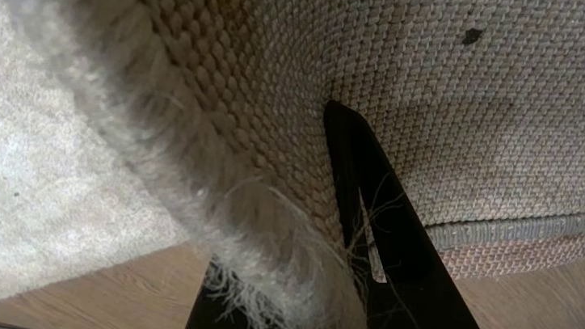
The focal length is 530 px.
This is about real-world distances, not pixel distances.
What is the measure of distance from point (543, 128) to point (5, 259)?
54.7 centimetres

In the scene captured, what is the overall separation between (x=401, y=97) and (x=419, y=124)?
0.038 feet

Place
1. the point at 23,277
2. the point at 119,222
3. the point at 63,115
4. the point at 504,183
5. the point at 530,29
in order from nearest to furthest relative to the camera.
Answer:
the point at 530,29 → the point at 504,183 → the point at 63,115 → the point at 119,222 → the point at 23,277

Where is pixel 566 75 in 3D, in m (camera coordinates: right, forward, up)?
(0.084, 0.165, 0.028)

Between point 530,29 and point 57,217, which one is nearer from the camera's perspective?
point 530,29

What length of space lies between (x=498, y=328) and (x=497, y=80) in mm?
459

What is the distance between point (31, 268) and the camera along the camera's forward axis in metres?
0.553

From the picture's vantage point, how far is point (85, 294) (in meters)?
0.597

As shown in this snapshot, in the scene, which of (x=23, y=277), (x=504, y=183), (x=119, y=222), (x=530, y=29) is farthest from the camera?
(x=23, y=277)

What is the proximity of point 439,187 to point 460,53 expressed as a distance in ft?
0.152

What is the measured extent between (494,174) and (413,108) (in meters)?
0.039

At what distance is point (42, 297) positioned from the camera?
62.2 centimetres

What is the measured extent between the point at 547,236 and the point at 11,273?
55.8cm

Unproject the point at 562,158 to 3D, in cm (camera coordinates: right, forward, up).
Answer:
(9.1, 18.1, 0.2)

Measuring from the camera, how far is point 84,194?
1.414 feet

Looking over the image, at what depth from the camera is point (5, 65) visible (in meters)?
0.326

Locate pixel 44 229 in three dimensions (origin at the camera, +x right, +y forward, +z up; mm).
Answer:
(-235, 486, -62)

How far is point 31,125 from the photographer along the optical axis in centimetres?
37.0

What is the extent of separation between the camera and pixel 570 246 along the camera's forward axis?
209mm

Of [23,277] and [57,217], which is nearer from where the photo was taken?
[57,217]

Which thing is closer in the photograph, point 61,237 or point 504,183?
point 504,183

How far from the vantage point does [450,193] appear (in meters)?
0.183

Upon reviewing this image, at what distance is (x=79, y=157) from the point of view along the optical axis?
39.2cm
